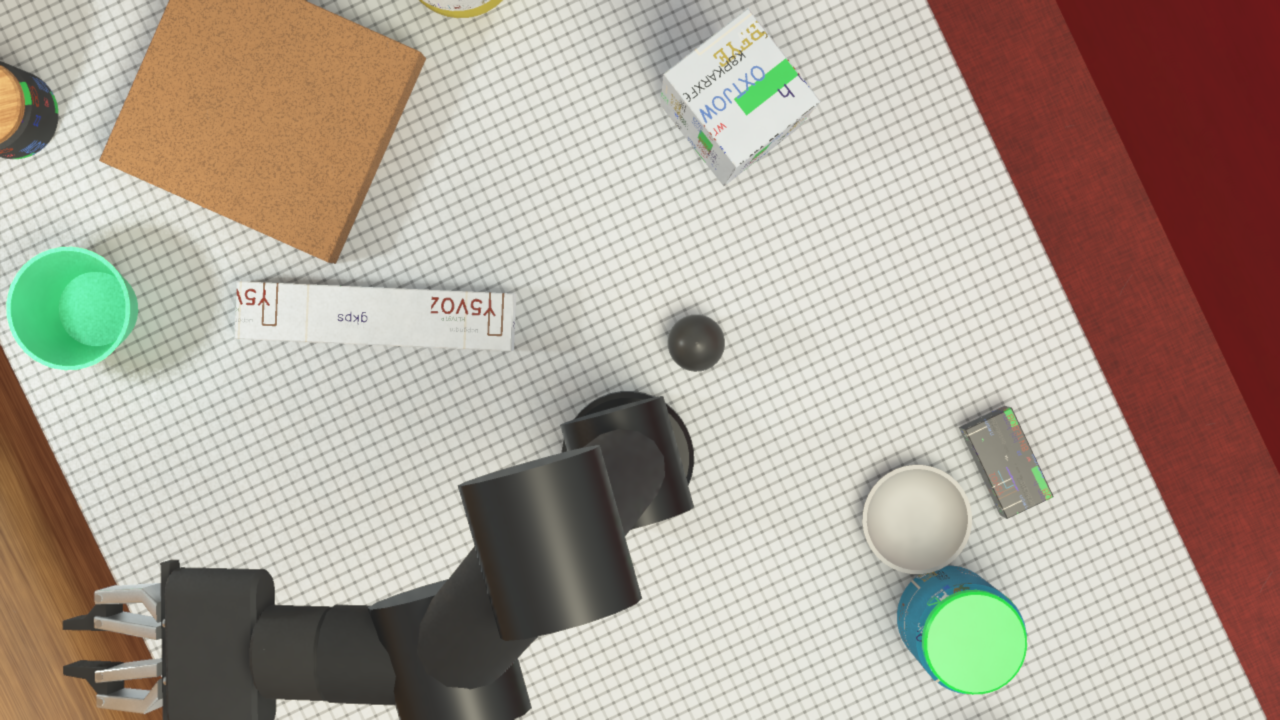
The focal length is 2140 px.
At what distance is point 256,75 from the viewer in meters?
1.564

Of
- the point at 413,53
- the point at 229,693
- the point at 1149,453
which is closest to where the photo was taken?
the point at 229,693

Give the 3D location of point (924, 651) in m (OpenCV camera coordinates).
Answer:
(0.196, 0.201, 1.480)

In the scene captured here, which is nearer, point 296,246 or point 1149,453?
point 296,246

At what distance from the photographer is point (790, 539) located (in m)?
1.613

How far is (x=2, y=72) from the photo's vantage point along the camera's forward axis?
1.508 m

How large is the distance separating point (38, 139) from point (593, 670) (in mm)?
569

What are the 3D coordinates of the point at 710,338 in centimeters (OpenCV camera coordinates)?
(5.2, -1.6, 157.0)

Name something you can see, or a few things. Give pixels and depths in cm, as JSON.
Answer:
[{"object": "box", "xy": [265, 115], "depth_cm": 156.4}]

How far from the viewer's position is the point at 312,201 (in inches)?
61.63

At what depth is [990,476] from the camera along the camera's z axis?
1.579 meters

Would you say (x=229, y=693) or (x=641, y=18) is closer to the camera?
(x=229, y=693)

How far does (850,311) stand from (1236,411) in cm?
84.2

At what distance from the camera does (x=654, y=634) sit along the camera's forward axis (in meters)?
1.615

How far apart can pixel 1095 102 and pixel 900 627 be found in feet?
2.936

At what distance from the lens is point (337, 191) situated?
1.565 metres

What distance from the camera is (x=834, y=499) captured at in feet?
5.291

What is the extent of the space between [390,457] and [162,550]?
7.30 inches
